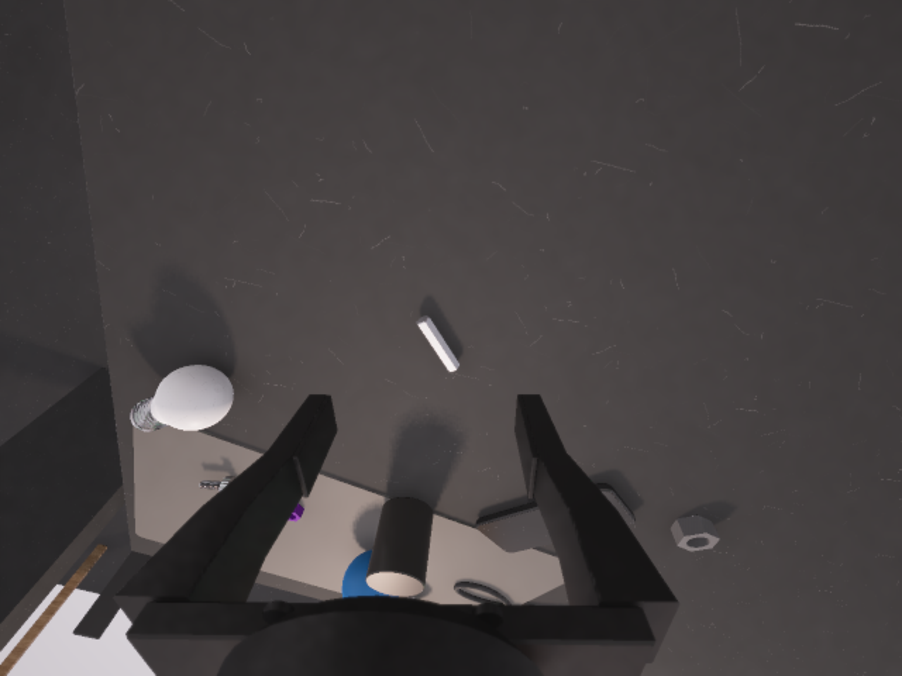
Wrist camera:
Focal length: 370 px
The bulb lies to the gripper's left.
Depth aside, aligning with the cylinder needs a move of 0.037 m left and 0.230 m down.
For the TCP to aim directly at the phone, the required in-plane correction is 0.087 m right and 0.250 m down.
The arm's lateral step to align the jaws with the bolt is 0.224 m left.
